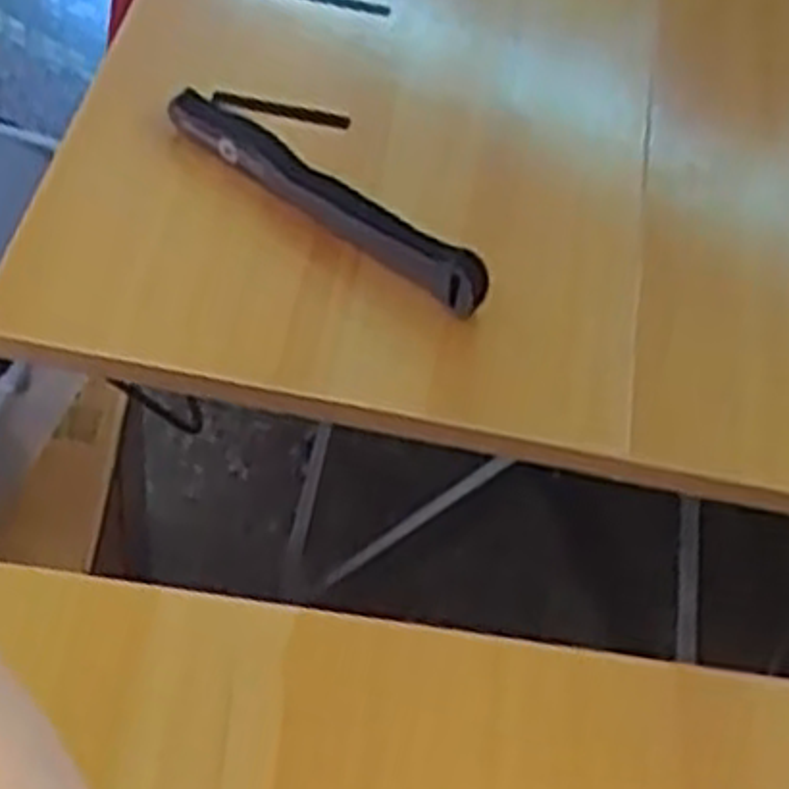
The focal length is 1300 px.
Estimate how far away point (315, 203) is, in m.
0.611
